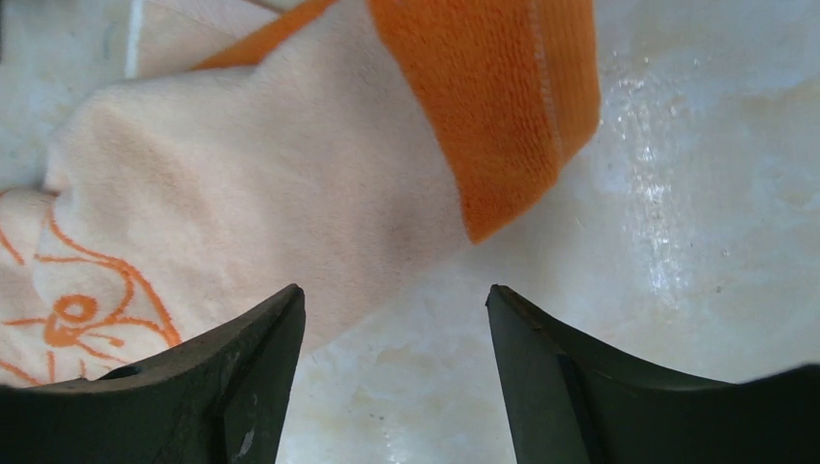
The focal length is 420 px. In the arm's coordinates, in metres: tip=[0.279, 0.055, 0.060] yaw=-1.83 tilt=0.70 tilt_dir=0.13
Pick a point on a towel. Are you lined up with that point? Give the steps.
Towel: at (314, 163)
Spot straight below the gripper: (429, 260)
Gap right in the image ≈ -0.047 m
Gap up in the image ≈ 0.042 m
Image right, in the arm's axes = (cos(yaw), sin(yaw)) = (cos(-1.83), sin(-1.83)) = (-0.256, -0.967)
Image up, in the arm's axes = (-sin(yaw), cos(yaw)) = (0.967, -0.256)
Move = gap right × image right + gap up × image up = -0.047 × (-0.256, -0.967) + 0.042 × (0.967, -0.256) = (0.053, 0.035) m
Goal = tip + move = (0.279, 0.055) + (0.053, 0.035) = (0.332, 0.090) m
Distance to move = √(0.053² + 0.035²) = 0.064 m
Lined up (within 0.02 m)? 0.064 ≥ 0.02, so no
